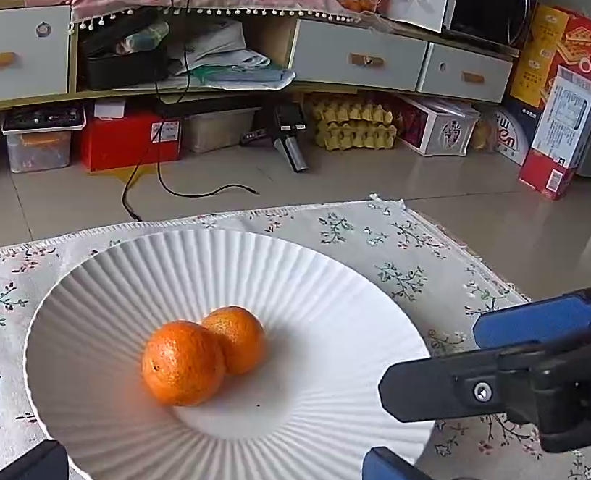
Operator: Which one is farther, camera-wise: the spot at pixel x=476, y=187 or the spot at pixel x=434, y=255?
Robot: The spot at pixel x=476, y=187
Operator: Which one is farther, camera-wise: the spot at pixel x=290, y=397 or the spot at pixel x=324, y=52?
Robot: The spot at pixel x=324, y=52
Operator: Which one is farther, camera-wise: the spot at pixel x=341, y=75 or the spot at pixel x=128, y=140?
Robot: The spot at pixel x=341, y=75
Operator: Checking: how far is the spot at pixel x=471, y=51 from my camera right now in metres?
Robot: Around 1.65 metres
